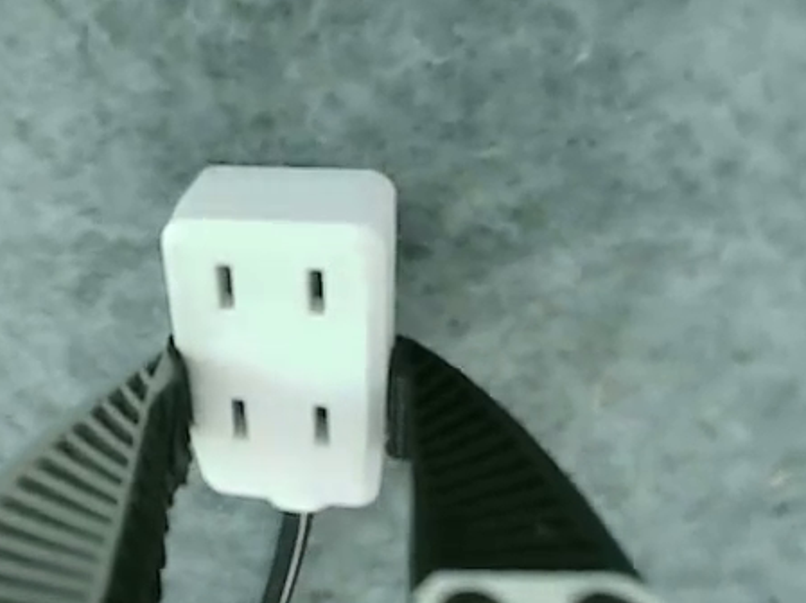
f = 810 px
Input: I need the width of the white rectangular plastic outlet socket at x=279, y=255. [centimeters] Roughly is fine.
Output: 3 centimeters
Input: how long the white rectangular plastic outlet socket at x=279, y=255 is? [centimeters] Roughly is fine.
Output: 5 centimeters
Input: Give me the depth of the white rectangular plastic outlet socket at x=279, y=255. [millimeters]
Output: 104 millimeters
